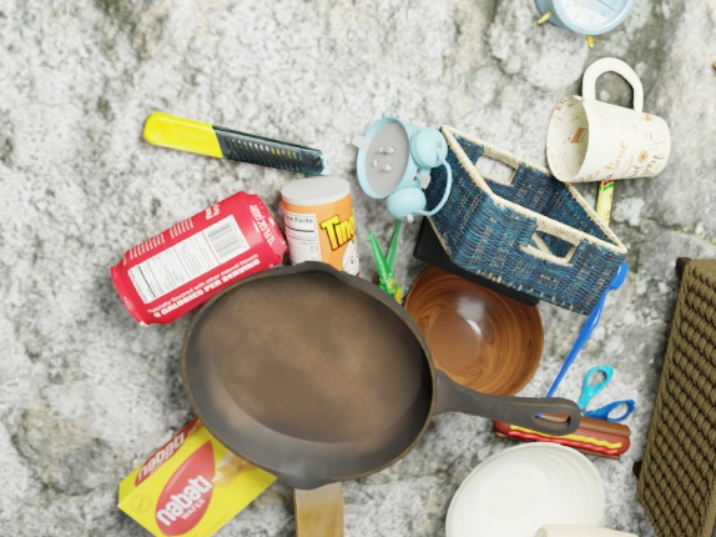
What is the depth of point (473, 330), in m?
1.082
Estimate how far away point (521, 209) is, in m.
0.993
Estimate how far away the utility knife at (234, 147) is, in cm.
102.1
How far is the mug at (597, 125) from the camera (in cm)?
109.5
